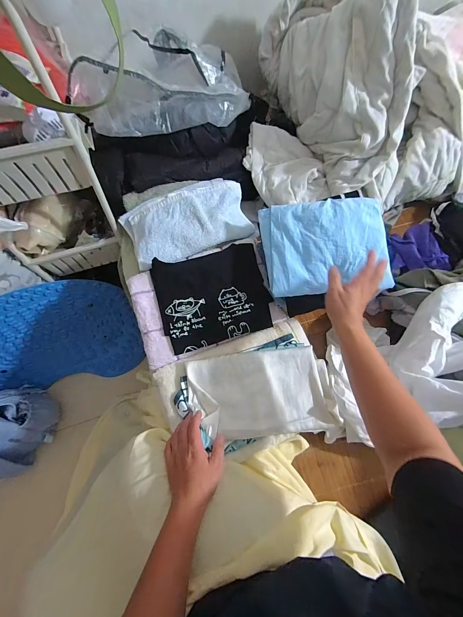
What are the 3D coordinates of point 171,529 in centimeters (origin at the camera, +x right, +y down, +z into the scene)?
(-8.6, 31.4, 36.0)

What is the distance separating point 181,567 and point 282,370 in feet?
1.14

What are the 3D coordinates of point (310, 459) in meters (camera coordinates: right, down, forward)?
(0.168, 0.322, 0.540)

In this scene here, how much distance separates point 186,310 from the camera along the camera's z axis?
0.59 meters

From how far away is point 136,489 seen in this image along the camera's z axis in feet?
1.40

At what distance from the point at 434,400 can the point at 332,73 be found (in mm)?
709

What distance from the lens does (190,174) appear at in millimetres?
671

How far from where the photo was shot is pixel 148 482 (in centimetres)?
42.7

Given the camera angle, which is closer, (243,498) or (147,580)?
(147,580)

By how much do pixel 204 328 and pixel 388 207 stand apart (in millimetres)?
602

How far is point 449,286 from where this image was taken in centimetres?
52.4

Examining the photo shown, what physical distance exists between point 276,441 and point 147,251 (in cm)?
51.6

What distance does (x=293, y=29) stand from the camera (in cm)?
62.3

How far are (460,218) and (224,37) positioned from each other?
0.80 meters

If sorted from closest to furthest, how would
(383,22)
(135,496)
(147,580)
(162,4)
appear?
(147,580)
(135,496)
(383,22)
(162,4)

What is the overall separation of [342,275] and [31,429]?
3.334ft

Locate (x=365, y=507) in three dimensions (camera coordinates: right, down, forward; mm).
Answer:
(271, 403, 512)

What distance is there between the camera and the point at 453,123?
59.0 centimetres

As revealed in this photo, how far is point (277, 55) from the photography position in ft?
2.21

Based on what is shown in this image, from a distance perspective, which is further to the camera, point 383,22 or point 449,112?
point 449,112

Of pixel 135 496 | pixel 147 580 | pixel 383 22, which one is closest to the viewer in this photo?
pixel 147 580

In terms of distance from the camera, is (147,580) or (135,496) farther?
(135,496)

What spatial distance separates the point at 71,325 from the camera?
2.849ft
